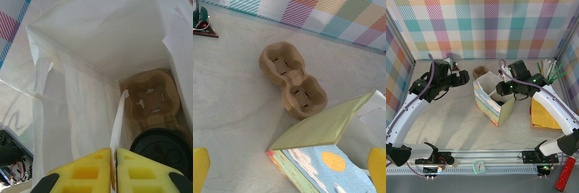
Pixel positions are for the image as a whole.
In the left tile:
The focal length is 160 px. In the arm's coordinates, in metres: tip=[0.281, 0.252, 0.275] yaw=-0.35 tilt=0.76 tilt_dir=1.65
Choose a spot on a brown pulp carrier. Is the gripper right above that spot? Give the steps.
Brown pulp carrier: at (149, 94)
Where the gripper would land: (150, 141)
Gap right in the image: about -0.015 m
Gap up in the image: about 0.094 m
Image right, in the arm's axes = (cos(yaw), sin(yaw)) = (cos(-0.35), sin(-0.35)) = (0.939, -0.343)
Image up, in the arm's axes = (-sin(yaw), cos(yaw)) = (0.343, 0.939)
Move = gap right * image right + gap up * image up = -0.015 * (0.939, -0.343) + 0.094 * (0.343, 0.939) = (0.018, 0.093) m
Goal = tip + move = (0.281, 0.252) + (0.018, 0.093) = (0.299, 0.345) m
Length of the move = sqrt(0.018^2 + 0.093^2) = 0.095 m
Lined up (within 0.02 m)? 0.095 >= 0.02, so no
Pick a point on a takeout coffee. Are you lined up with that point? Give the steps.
Takeout coffee: at (163, 154)
Where the gripper would land: (150, 141)
Gap right in the image: about 0.016 m
Gap up in the image: about -0.018 m
Image right, in the arm's axes = (cos(yaw), sin(yaw)) = (cos(-0.35), sin(-0.35)) = (0.939, -0.343)
Image up, in the arm's axes = (-sin(yaw), cos(yaw)) = (0.343, 0.939)
Move = gap right * image right + gap up * image up = 0.016 * (0.939, -0.343) + (-0.018) * (0.343, 0.939) = (0.009, -0.022) m
Goal = tip + move = (0.281, 0.252) + (0.009, -0.022) = (0.290, 0.230) m
Length of the move = sqrt(0.009^2 + (-0.022)^2) = 0.024 m
Lined up (within 0.02 m)? 0.024 >= 0.02, so no
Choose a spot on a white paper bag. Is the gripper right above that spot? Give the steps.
White paper bag: at (93, 44)
Where the gripper would land: (150, 141)
Gap right in the image: about -0.045 m
Gap up in the image: about 0.114 m
Image right, in the arm's axes = (cos(yaw), sin(yaw)) = (cos(-0.35), sin(-0.35)) = (0.939, -0.343)
Image up, in the arm's axes = (-sin(yaw), cos(yaw)) = (0.343, 0.939)
Move = gap right * image right + gap up * image up = -0.045 * (0.939, -0.343) + 0.114 * (0.343, 0.939) = (-0.003, 0.122) m
Goal = tip + move = (0.281, 0.252) + (-0.003, 0.122) = (0.278, 0.374) m
Length of the move = sqrt((-0.003)^2 + 0.122^2) = 0.122 m
Lined up (within 0.02 m)? 0.122 >= 0.02, so no
